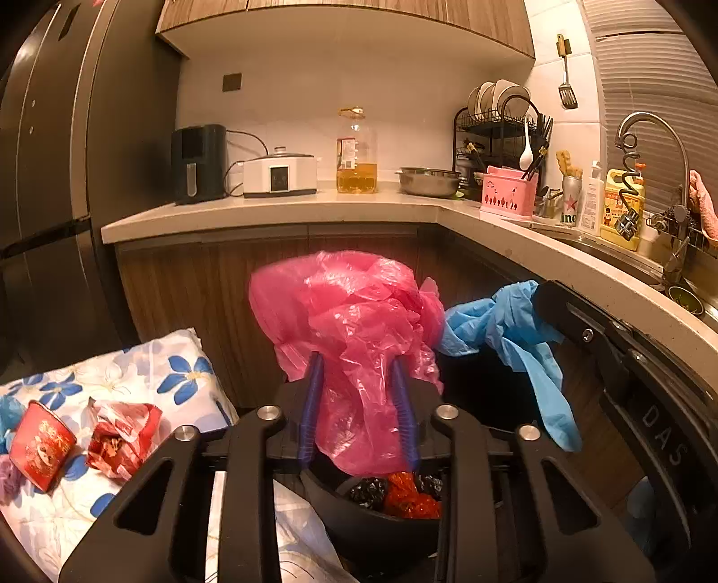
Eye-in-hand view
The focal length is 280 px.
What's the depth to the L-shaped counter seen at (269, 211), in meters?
Approximately 0.633 meters.
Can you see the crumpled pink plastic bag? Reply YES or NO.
YES.
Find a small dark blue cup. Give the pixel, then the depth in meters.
Not visible.
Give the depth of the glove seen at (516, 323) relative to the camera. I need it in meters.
Approximately 0.120 meters.
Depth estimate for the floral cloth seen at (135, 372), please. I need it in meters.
Approximately 0.289 meters.
